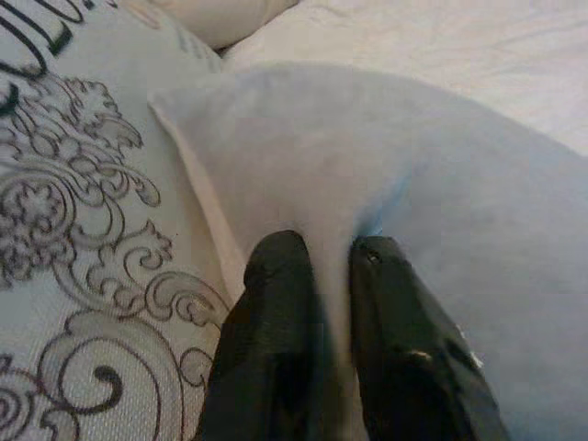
Which of the point at column 405, row 268 and the point at column 170, row 367 is at the front, depth-wise? -> point at column 405, row 268
The point at column 39, row 307 or the point at column 333, row 358, which one's closer? -> point at column 333, row 358
How far is the point at column 90, row 302 from where the picture was taken? In cm, please. Leave out the unit. -> 12.6
